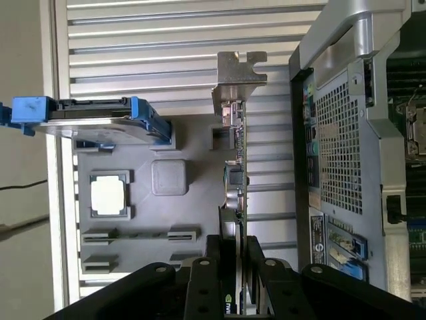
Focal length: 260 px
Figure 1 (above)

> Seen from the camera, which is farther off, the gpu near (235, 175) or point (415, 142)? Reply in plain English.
Measured from the camera, the farther of the gpu near (235, 175) and point (415, 142) is point (415, 142).
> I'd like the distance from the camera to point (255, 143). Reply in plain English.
Relative to the camera, point (255, 143) sits at a depth of 35.1 cm.
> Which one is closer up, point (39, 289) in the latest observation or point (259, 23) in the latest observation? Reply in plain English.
Checking point (39, 289) in the latest observation against point (259, 23) in the latest observation, the one with less depth is point (259, 23) in the latest observation.
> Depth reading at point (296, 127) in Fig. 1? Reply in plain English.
Point (296, 127) in Fig. 1 lies at roughly 32.8 cm from the camera.
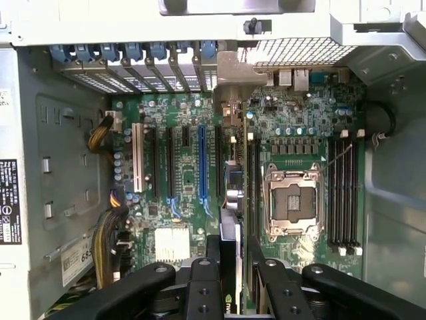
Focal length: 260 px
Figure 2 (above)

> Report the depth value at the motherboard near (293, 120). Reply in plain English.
The camera sees the motherboard near (293, 120) at a depth of 33.1 cm.
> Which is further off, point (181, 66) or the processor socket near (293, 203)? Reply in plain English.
Looking at point (181, 66) and the processor socket near (293, 203), the one further back is the processor socket near (293, 203).
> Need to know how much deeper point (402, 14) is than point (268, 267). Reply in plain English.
From the camera, point (402, 14) is more distant than point (268, 267) by 8.0 cm.
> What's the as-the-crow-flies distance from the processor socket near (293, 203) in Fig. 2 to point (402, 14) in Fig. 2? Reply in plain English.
The actual distance between the processor socket near (293, 203) in Fig. 2 and point (402, 14) in Fig. 2 is close to 21.9 cm.
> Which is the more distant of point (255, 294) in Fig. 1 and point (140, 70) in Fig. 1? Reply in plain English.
Of the pair point (255, 294) in Fig. 1 and point (140, 70) in Fig. 1, the one farther out is point (140, 70) in Fig. 1.
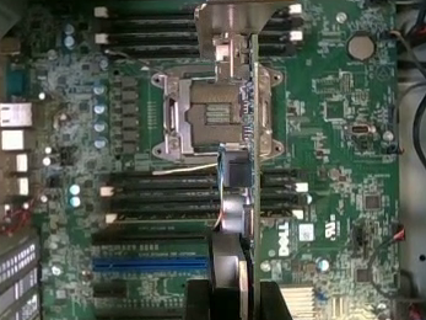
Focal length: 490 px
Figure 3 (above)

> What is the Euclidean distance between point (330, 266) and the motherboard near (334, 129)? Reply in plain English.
The distance separating point (330, 266) and the motherboard near (334, 129) is roughly 10.8 cm.
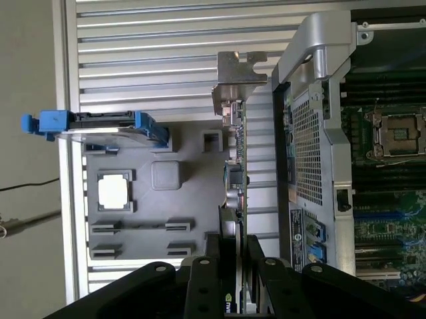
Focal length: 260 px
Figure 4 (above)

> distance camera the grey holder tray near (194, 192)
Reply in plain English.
Seen from the camera, the grey holder tray near (194, 192) lies at a depth of 39.5 cm.
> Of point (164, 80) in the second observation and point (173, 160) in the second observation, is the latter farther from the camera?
Yes.
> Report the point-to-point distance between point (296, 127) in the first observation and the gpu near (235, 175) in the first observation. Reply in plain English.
The estimated distance from the gpu near (235, 175) in the first observation to point (296, 127) in the first observation is 19.3 cm.
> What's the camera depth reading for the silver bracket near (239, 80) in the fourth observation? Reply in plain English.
The range from the camera to the silver bracket near (239, 80) in the fourth observation is 14.5 cm.
